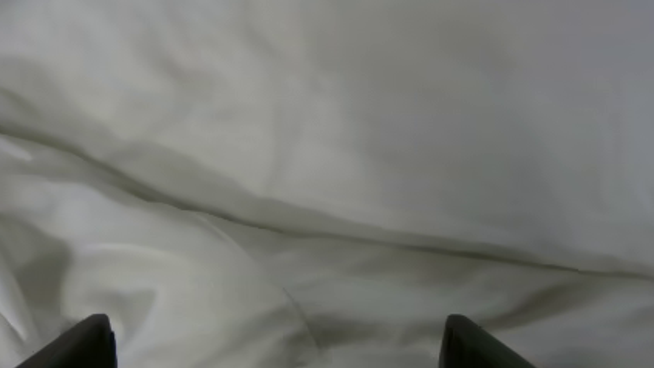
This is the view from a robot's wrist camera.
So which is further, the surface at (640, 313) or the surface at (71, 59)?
the surface at (640, 313)

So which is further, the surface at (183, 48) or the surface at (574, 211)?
the surface at (574, 211)

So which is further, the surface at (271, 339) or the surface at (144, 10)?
the surface at (271, 339)

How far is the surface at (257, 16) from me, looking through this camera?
approx. 18.4 cm

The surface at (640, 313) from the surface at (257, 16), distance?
approx. 23.8 cm

